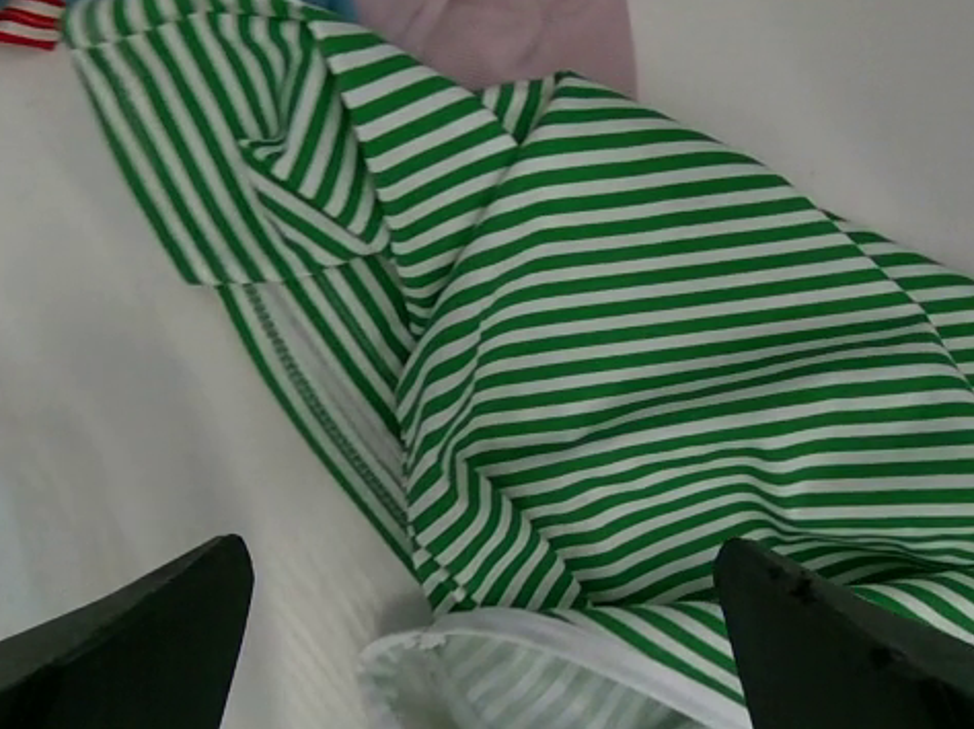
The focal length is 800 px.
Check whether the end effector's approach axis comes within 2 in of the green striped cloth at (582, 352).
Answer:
no
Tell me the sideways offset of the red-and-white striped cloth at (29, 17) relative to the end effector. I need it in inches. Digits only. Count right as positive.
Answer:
-6.8
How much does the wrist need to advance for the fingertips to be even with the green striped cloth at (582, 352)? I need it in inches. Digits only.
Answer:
5.3
